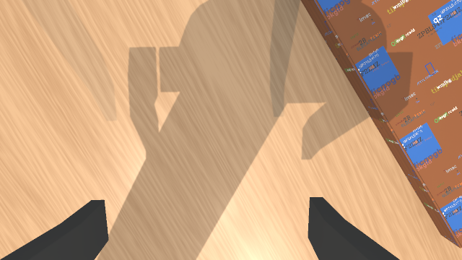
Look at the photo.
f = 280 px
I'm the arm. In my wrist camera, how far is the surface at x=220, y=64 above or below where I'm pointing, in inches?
Up 2.7 inches
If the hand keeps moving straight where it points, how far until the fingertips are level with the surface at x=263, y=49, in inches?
About 2.3 inches
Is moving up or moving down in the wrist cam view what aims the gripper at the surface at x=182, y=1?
Up
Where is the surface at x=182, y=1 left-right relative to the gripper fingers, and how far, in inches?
Left 0.7 inches
